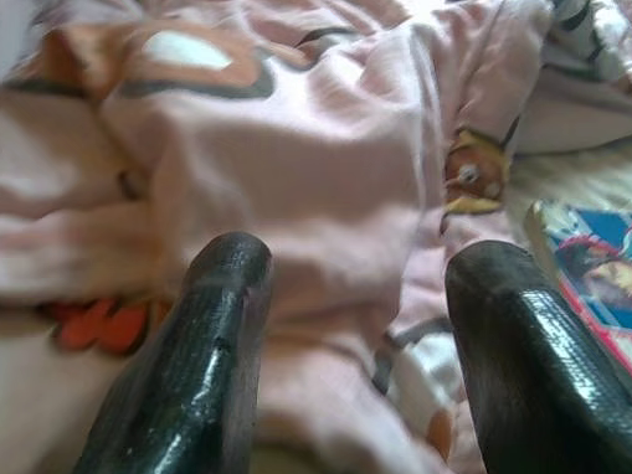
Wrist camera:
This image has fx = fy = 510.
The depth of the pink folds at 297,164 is 21.6 centimeters.
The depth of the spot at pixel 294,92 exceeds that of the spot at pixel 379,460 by 6.7 centimeters.
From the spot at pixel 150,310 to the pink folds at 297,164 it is 8.8 centimeters.
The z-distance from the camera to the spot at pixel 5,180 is 23.3 centimeters.
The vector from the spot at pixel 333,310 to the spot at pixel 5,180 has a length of 16.4 centimeters.
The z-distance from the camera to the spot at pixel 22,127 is 25.7 centimeters.
